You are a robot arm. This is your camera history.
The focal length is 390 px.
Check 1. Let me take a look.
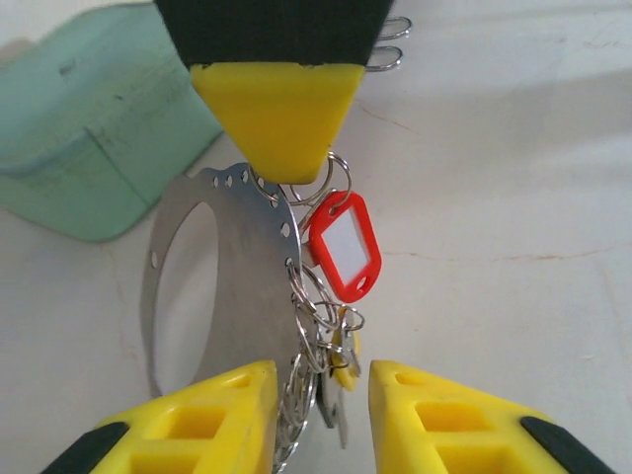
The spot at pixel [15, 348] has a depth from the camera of 27.3 centimeters.
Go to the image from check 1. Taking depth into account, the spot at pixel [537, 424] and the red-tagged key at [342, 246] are 7.0 centimeters apart.
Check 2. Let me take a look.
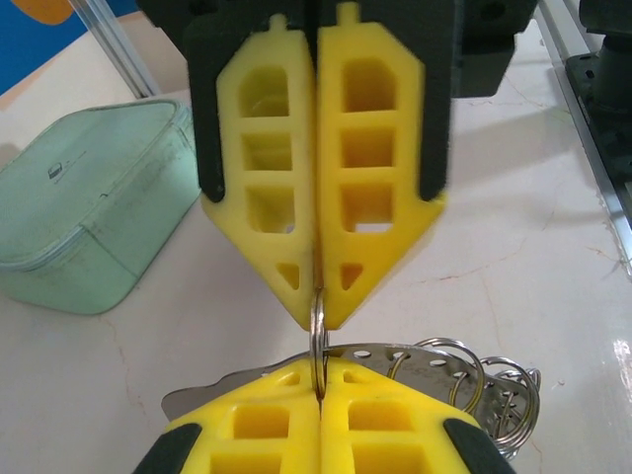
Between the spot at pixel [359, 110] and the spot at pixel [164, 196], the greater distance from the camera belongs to the spot at pixel [164, 196].
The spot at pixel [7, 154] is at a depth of 57.9 centimeters.
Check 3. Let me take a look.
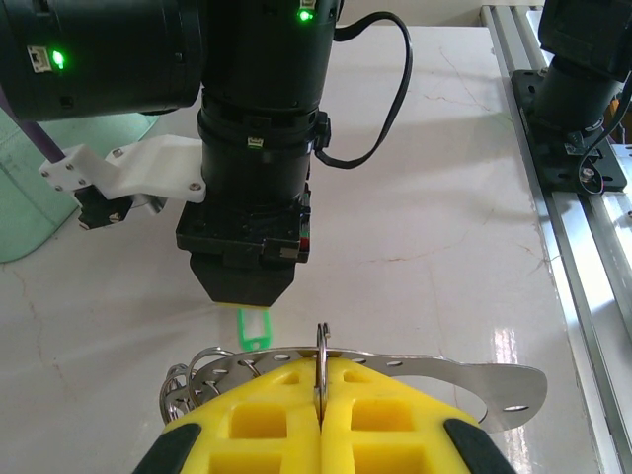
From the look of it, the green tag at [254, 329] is 27.8 centimeters from the camera.
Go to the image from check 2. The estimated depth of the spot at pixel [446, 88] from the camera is 7.2 centimeters.
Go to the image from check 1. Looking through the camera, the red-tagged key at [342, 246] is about 12.0 centimeters away.
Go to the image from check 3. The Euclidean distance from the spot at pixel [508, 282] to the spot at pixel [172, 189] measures 24.6 centimeters.
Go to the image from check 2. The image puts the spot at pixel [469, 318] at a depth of 27.1 centimeters.
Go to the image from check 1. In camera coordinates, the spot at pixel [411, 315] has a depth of 21.9 centimeters.
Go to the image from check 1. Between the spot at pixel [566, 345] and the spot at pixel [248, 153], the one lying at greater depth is the spot at pixel [566, 345].
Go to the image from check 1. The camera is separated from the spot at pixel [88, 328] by 26.9 centimeters.
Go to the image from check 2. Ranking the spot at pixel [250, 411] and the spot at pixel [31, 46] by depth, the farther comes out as the spot at pixel [31, 46].
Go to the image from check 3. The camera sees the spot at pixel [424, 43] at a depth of 53.0 centimeters.
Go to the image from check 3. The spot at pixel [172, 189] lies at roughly 18.6 centimeters from the camera.
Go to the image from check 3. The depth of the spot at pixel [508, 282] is 29.1 centimeters.
